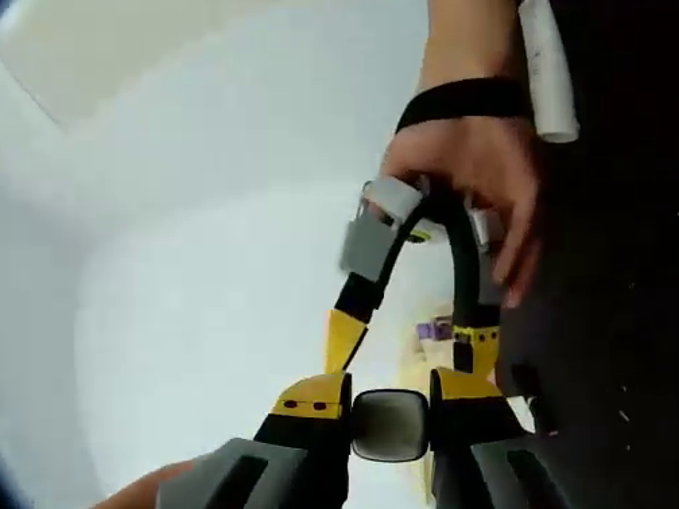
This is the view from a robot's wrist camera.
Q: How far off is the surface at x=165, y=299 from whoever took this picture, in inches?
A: 30.9 inches
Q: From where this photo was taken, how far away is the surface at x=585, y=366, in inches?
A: 5.0 inches
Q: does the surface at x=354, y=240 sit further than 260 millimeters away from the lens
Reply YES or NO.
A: NO
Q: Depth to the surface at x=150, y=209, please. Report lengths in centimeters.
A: 79.5 centimeters
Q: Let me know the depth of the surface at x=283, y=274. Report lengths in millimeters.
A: 710 millimeters
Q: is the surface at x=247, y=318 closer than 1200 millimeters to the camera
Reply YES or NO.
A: YES
